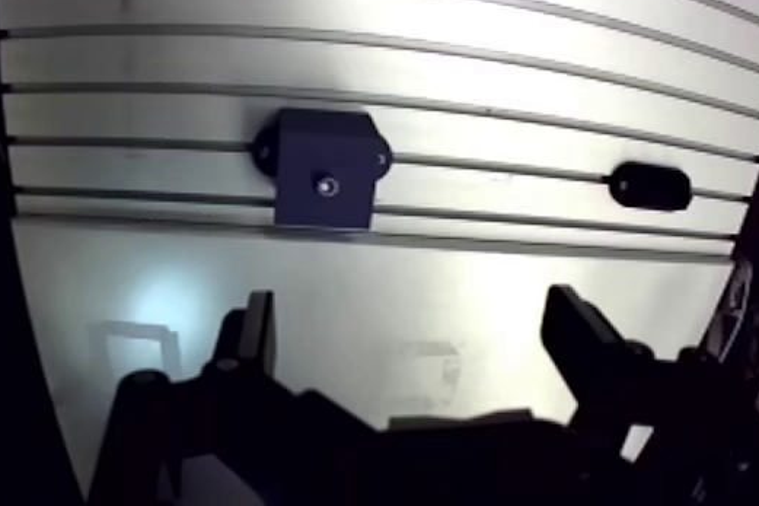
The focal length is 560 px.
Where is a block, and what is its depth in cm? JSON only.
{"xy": [327, 171], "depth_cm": 41.0}
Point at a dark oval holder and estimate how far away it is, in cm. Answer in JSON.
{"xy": [650, 185], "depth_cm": 47.2}
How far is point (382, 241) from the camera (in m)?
0.51
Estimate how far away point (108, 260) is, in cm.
50.3
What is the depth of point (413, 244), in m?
0.51
